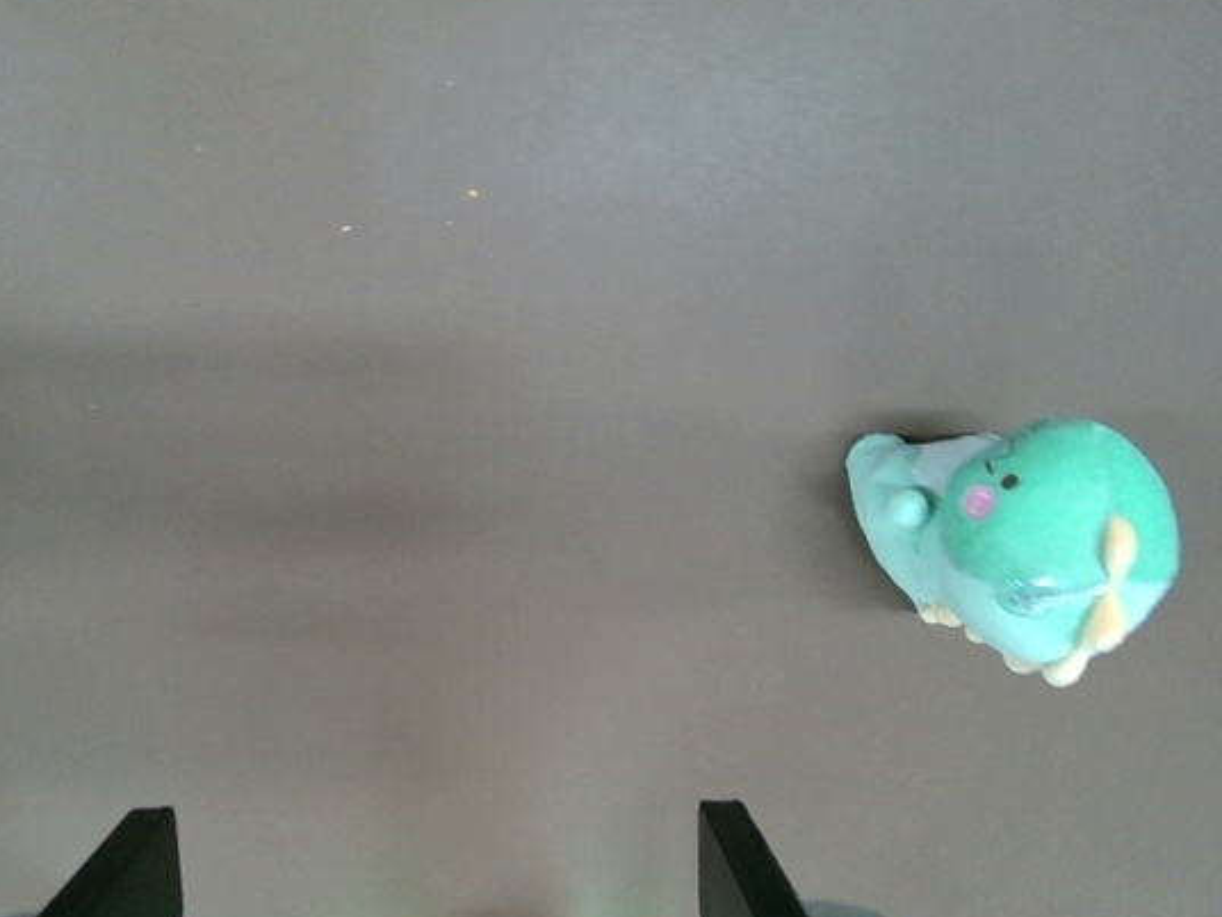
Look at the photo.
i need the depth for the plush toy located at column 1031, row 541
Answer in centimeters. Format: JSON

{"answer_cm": 42.3}

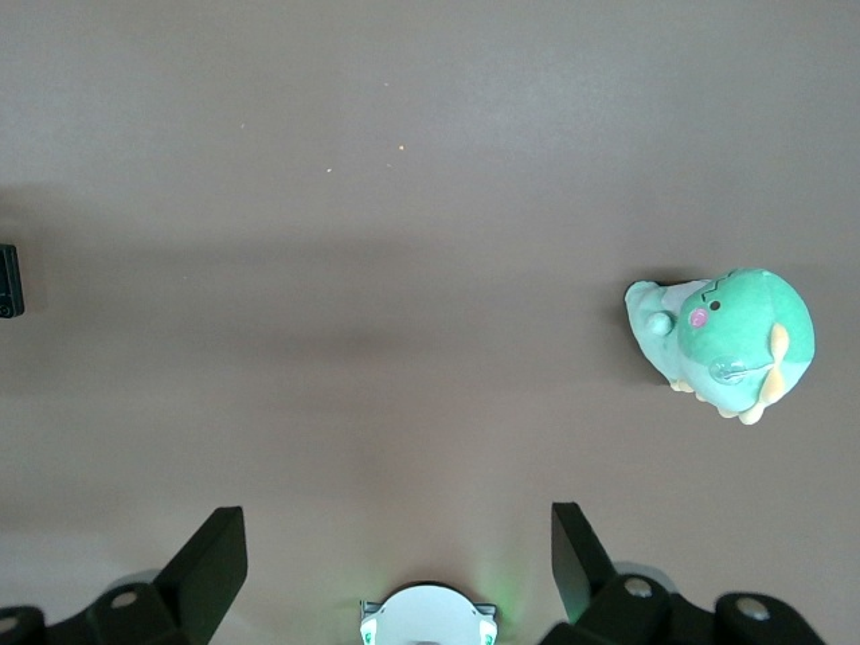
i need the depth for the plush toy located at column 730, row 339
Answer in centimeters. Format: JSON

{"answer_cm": 42.6}

